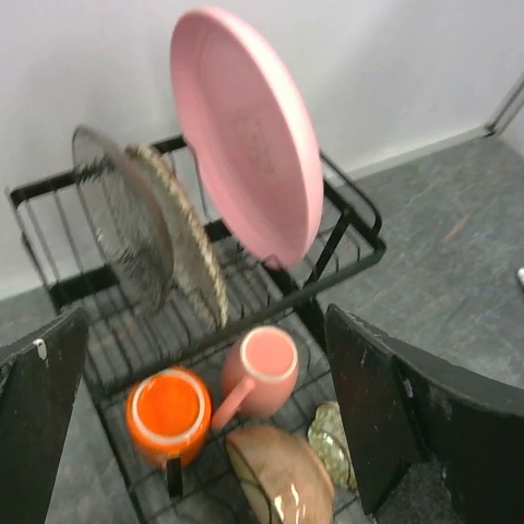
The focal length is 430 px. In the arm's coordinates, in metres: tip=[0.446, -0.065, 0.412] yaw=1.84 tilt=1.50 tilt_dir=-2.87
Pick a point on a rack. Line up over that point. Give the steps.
Rack: at (132, 344)
Where the gripper would land: (200, 486)
Gap right in the picture ≈ -0.091 m
Gap up in the picture ≈ 0.169 m
Picture right, in the arm's axes = (cos(yaw), sin(yaw)) = (cos(1.84), sin(1.84)) = (-0.266, 0.964)
Picture up, in the arm's axes = (-sin(yaw), cos(yaw)) = (-0.964, -0.266)
Move = gap right * picture right + gap up * picture up = -0.091 * (-0.266, 0.964) + 0.169 * (-0.964, -0.266) = (-0.139, -0.133) m
Goal = tip + move = (0.446, -0.065) + (-0.139, -0.133) = (0.307, -0.198) m
Distance to move = sqrt((-0.139)^2 + (-0.133)^2) = 0.192 m
Already lined up (within 0.02 m)? 0.192 >= 0.02, so no
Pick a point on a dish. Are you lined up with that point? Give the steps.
Dish: at (198, 273)
Where the gripper would land: (200, 486)
Gap right in the picture ≈ -0.005 m
Gap up in the picture ≈ 0.104 m
Picture right, in the arm's axes = (cos(yaw), sin(yaw)) = (cos(1.84), sin(1.84)) = (-0.266, 0.964)
Picture up, in the arm's axes = (-sin(yaw), cos(yaw)) = (-0.964, -0.266)
Move = gap right * picture right + gap up * picture up = -0.005 * (-0.266, 0.964) + 0.104 * (-0.964, -0.266) = (-0.099, -0.032) m
Goal = tip + move = (0.446, -0.065) + (-0.099, -0.032) = (0.347, -0.097) m
Distance to move = sqrt((-0.099)^2 + (-0.032)^2) = 0.104 m
Lined up (within 0.02 m)? 0.104 >= 0.02, so no
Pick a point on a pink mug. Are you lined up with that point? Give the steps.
Pink mug: at (261, 366)
Where the gripper would land: (200, 486)
Gap right in the picture ≈ 0.058 m
Gap up in the picture ≈ 0.091 m
Picture right, in the arm's axes = (cos(yaw), sin(yaw)) = (cos(1.84), sin(1.84)) = (-0.266, 0.964)
Picture up, in the arm's axes = (-sin(yaw), cos(yaw)) = (-0.964, -0.266)
Move = gap right * picture right + gap up * picture up = 0.058 * (-0.266, 0.964) + 0.091 * (-0.964, -0.266) = (-0.103, 0.032) m
Goal = tip + move = (0.446, -0.065) + (-0.103, 0.032) = (0.343, -0.033) m
Distance to move = sqrt((-0.103)^2 + 0.032^2) = 0.108 m
Lined up (within 0.02 m)? 0.108 >= 0.02, so no
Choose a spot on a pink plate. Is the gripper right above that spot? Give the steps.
Pink plate: at (249, 133)
Where the gripper would land: (200, 486)
Gap right in the picture ≈ 0.035 m
Gap up in the picture ≈ 0.209 m
Picture right, in the arm's axes = (cos(yaw), sin(yaw)) = (cos(1.84), sin(1.84)) = (-0.266, 0.964)
Picture up, in the arm's axes = (-sin(yaw), cos(yaw)) = (-0.964, -0.266)
Move = gap right * picture right + gap up * picture up = 0.035 * (-0.266, 0.964) + 0.209 * (-0.964, -0.266) = (-0.211, -0.022) m
Goal = tip + move = (0.446, -0.065) + (-0.211, -0.022) = (0.235, -0.087) m
Distance to move = sqrt((-0.211)^2 + (-0.022)^2) = 0.212 m
Lined up (within 0.02 m)? 0.212 >= 0.02, so no
